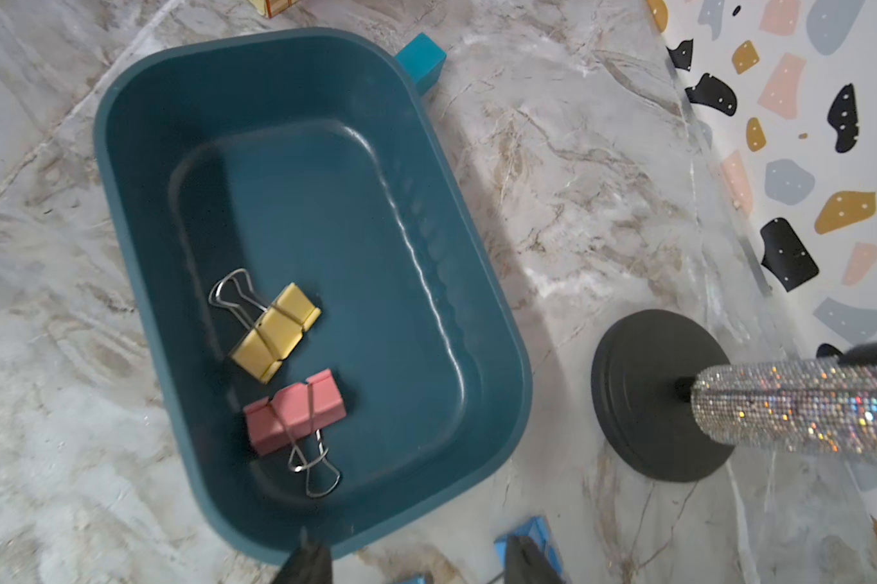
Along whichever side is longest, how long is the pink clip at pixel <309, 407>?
I'd guess 5.1 centimetres.

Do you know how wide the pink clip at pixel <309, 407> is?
Best guess: 2.7 centimetres.

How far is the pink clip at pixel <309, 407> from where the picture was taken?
Somewhere near 23.8 centimetres.

